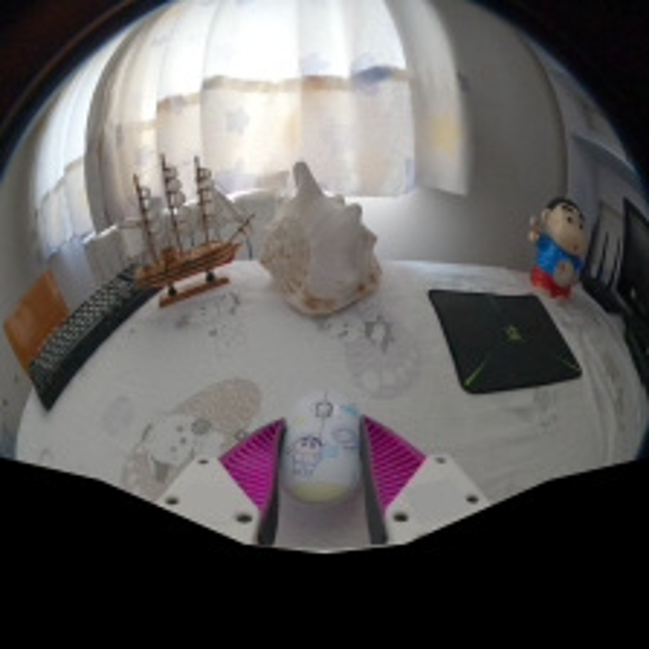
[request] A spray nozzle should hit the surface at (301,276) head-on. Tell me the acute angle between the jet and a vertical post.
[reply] Approximately 73 degrees
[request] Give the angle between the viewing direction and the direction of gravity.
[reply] Approximately 51 degrees
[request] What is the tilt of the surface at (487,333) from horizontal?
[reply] Approximately 1 degree
